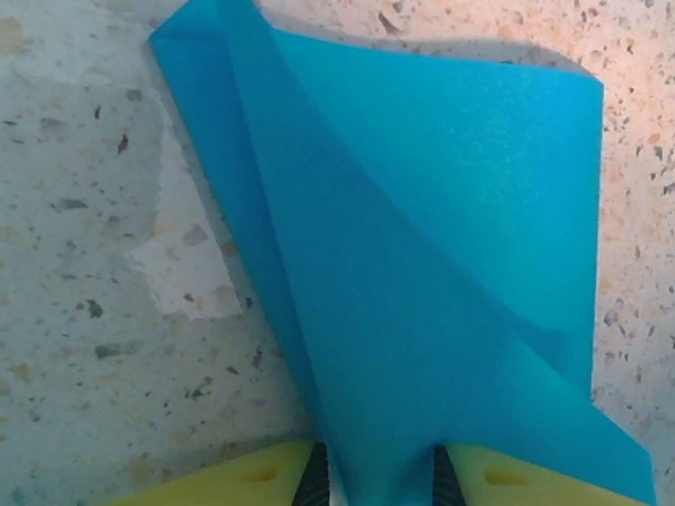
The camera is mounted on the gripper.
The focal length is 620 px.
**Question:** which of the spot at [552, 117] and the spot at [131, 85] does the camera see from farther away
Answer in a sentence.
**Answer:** The spot at [552, 117] is deeper.

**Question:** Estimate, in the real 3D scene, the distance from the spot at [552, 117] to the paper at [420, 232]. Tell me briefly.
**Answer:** Straight line: 3.3cm.

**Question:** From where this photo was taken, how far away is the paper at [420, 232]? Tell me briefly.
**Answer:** Roughly 9.5cm from the viewpoint.

